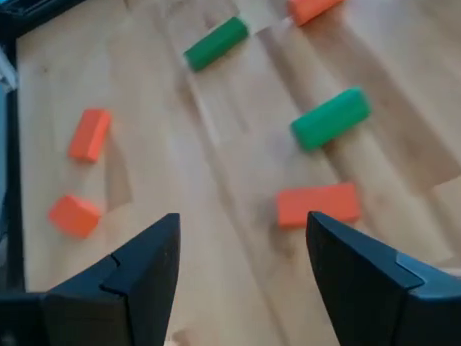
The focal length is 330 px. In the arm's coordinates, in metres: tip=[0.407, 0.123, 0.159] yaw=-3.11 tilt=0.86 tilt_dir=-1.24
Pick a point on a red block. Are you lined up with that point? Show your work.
Red block: at (320, 204)
Going straight down, the gripper lands at: (299, 283)
Error right in the image: about 0.024 m
Error up in the image: about 0.056 m
Image right, in the arm's axes = (cos(yaw), sin(yaw)) = (cos(-3.11), sin(-3.11)) = (-1.000, -0.032)
Image up, in the arm's axes = (-sin(yaw), cos(yaw)) = (0.032, -1.000)
Move = error right * image right + error up * image up = 0.024 * (-1.000, -0.032) + 0.056 * (0.032, -1.000) = (-0.022, -0.057) m
Target = tip + move = (0.407, 0.123) + (-0.022, -0.057) = (0.385, 0.066) m
Length of the move = sqrt((-0.022)^2 + (-0.057)^2) = 0.061 m
Lined up (within 0.02 m)? 0.061 >= 0.02, so no
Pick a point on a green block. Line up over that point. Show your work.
Green block: at (330, 116)
Going straight down, the gripper lands at: (299, 283)
Error right in the image: about 0.042 m
Error up in the image: about 0.129 m
Image right, in the arm's axes = (cos(yaw), sin(yaw)) = (cos(-3.11), sin(-3.11)) = (-1.000, -0.032)
Image up, in the arm's axes = (-sin(yaw), cos(yaw)) = (0.032, -1.000)
Move = error right * image right + error up * image up = 0.042 * (-1.000, -0.032) + 0.129 * (0.032, -1.000) = (-0.038, -0.130) m
Target = tip + move = (0.407, 0.123) + (-0.038, -0.130) = (0.369, -0.007) m
Length of the move = sqrt((-0.038)^2 + (-0.130)^2) = 0.135 m
Lined up before the move (within 0.02 m)? 0.135 >= 0.02, so no
